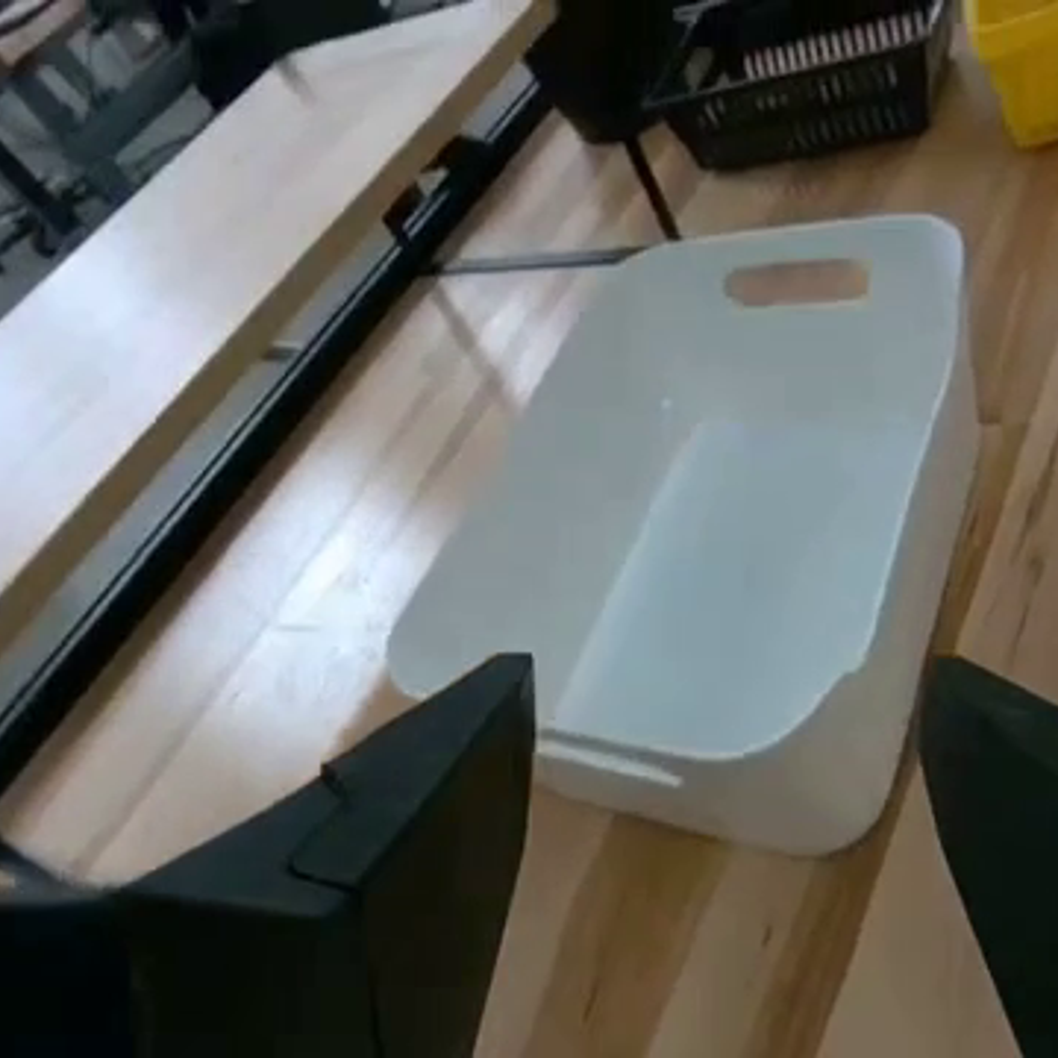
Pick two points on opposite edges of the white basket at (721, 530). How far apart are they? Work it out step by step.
Actual span ≈ 14.9 cm
Opposite edges: (507, 442), (948, 559)
Apparent span = √((948 - 507)² + (559 - 442)²) = 456 px
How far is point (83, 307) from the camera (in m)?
0.393
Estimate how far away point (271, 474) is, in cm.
53.8
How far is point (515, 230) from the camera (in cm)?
61.3
